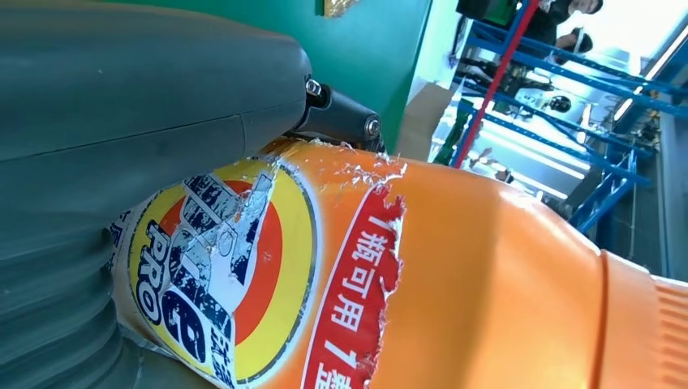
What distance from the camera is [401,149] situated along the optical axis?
3.553ft
